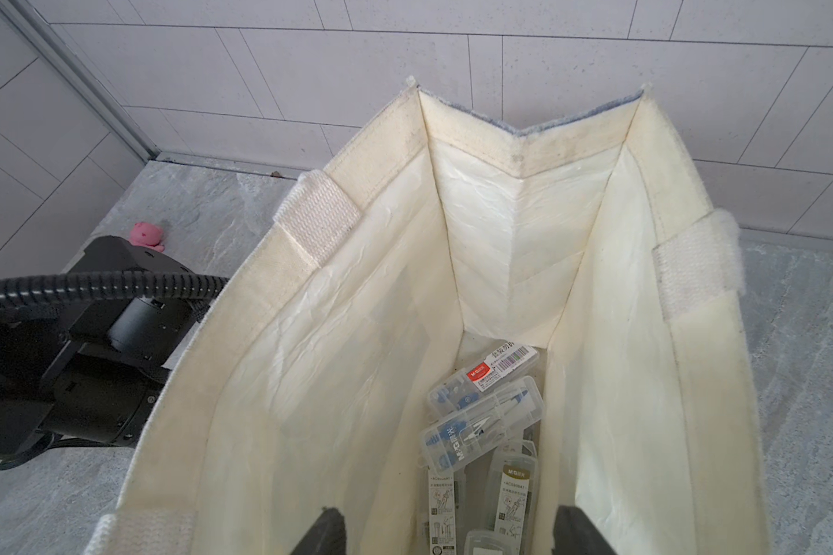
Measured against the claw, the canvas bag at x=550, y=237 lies right.
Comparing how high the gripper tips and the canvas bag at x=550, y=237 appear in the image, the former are lower.
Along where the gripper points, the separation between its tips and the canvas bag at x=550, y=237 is 20.5 centimeters.
